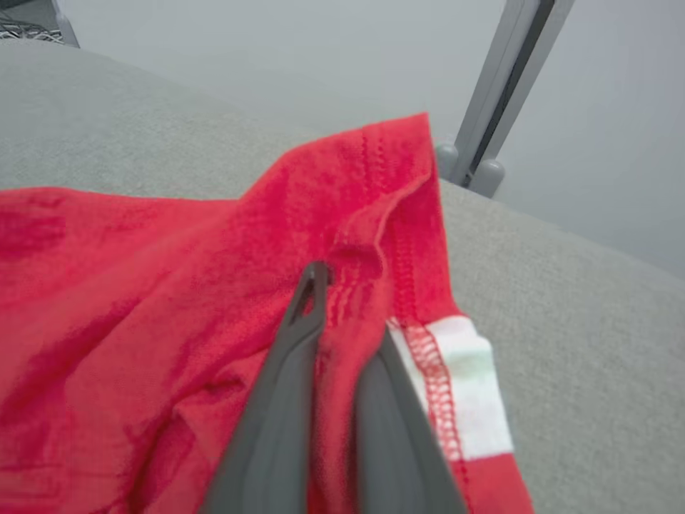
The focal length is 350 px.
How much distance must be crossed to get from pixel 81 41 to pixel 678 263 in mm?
1198

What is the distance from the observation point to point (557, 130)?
440 mm

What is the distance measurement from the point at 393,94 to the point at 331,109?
0.369 ft

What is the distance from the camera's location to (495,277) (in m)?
0.210

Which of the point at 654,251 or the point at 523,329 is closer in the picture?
the point at 523,329

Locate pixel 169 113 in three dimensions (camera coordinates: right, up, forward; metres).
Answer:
(-0.142, 0.118, 0.278)

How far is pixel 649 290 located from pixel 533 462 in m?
0.171

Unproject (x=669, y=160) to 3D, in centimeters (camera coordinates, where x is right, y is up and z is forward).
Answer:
(38.8, 11.4, 40.2)

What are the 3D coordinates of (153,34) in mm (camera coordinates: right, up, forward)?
(-362, 426, 641)

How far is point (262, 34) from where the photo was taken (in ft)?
1.774

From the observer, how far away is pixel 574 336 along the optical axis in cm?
19.1

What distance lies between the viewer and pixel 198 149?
0.247 metres

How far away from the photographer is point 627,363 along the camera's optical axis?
18.6cm

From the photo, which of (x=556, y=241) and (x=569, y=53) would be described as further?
(x=569, y=53)

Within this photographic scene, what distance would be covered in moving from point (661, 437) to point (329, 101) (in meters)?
0.554

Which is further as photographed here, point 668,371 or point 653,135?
point 653,135

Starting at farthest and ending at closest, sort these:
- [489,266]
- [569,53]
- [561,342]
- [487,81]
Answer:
[487,81]
[569,53]
[489,266]
[561,342]

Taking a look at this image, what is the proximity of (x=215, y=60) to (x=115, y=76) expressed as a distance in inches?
14.12

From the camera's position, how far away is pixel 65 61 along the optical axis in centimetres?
31.5

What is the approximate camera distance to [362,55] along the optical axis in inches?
19.25

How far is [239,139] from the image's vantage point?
0.265 metres

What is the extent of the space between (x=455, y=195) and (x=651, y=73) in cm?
30.2

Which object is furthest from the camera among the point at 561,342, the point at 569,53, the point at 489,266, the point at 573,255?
the point at 569,53
